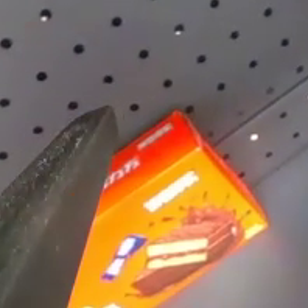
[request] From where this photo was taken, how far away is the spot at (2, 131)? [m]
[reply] 0.302 m
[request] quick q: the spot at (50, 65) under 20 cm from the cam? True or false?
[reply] false
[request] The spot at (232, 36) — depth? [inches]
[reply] 12.1 in
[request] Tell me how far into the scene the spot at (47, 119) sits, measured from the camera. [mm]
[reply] 305 mm
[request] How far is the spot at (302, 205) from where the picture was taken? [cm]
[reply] 34.4 cm
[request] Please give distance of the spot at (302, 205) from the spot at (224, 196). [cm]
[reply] 6.4 cm
